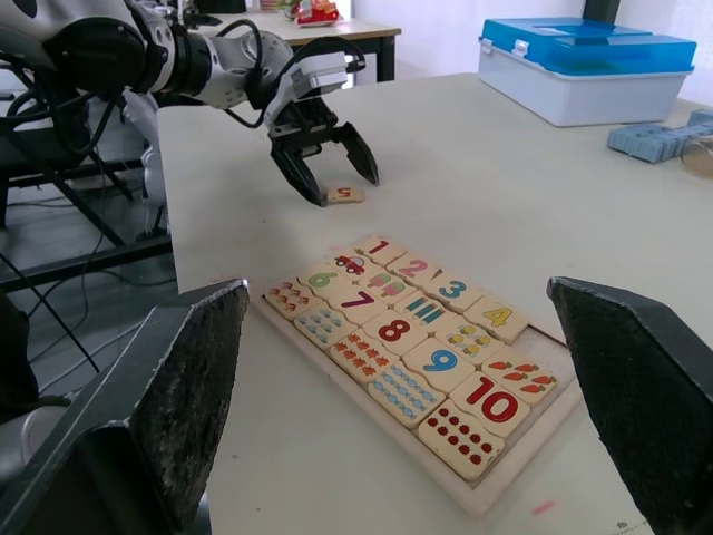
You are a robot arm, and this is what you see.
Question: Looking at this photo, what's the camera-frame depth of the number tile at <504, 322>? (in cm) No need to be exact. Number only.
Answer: 28

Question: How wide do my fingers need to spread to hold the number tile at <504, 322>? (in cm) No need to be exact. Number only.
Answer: 3

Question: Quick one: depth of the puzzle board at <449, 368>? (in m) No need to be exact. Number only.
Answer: 0.25

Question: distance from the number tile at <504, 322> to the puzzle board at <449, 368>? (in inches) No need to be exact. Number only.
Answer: 2

